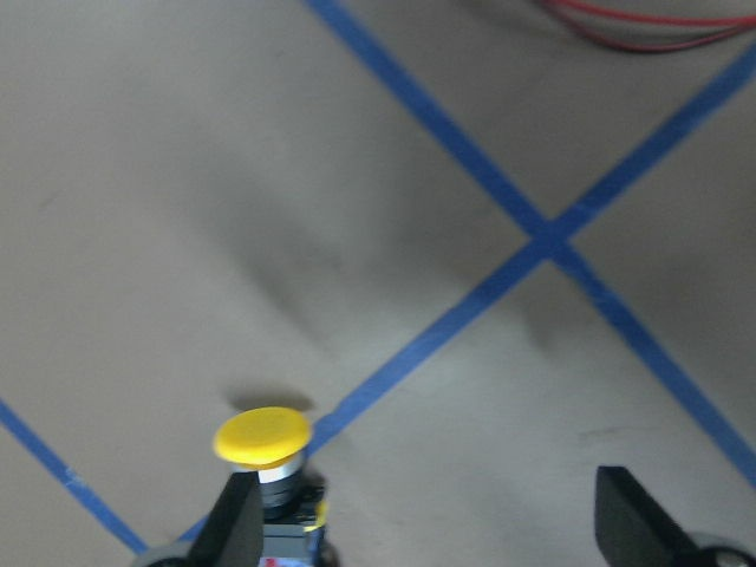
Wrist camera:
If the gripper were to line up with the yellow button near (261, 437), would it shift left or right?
left
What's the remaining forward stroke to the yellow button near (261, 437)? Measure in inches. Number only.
2.2
